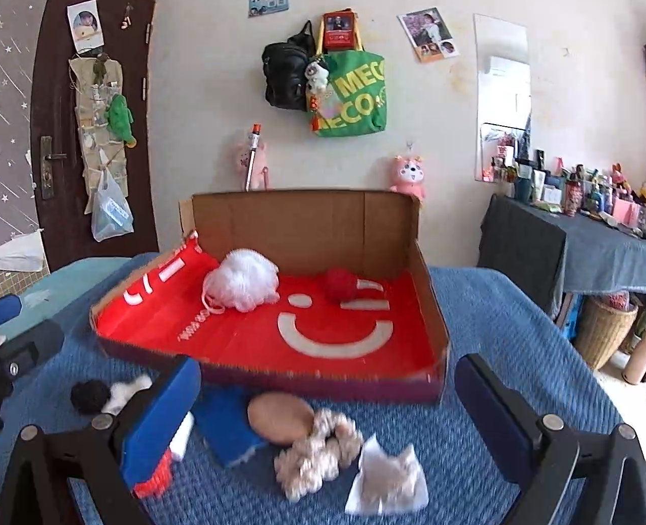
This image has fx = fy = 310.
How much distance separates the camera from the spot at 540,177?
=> Roughly 1.126 meters.
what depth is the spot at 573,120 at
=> Roughly 1.089 meters.
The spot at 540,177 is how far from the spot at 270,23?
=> Roughly 1.477 meters.
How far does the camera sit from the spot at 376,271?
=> Roughly 0.468 meters.
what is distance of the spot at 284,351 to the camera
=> Roughly 0.314 meters.
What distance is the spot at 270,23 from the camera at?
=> Roughly 1.171 meters.
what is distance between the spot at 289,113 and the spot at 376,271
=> Roughly 1.146 meters.
